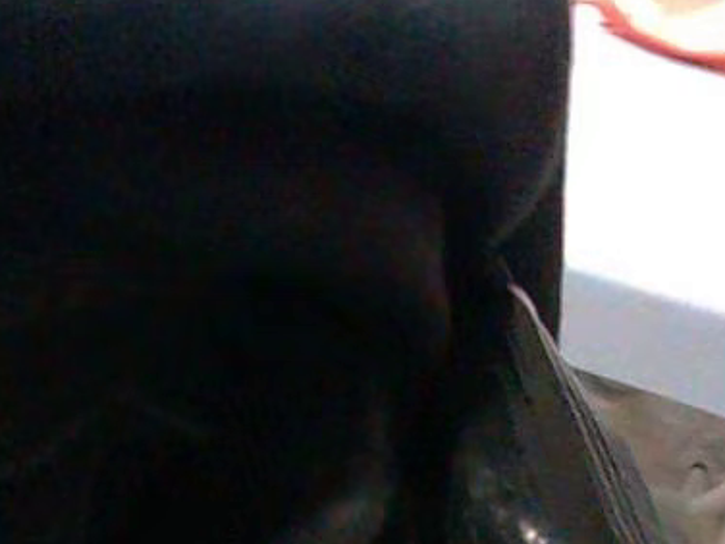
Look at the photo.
Now find how far the surface at 390,386 is from the surface at 394,168. (in cm) 1.9
Of the surface at 504,512 and the surface at 704,0, which one is farther from the camera? surface at 704,0
the surface at 616,226 or the surface at 394,168 nearer to camera surface at 394,168
how about the surface at 473,282, is it farther than 4 cm from the camera Yes.
What is the Euclidean distance between the surface at 473,282 and the surface at 425,97 (cm)? 2.0
Is it more than 10 cm from the camera to the surface at 425,97? No.
Distance of the surface at 390,386 from the lens (cm)? 6.8
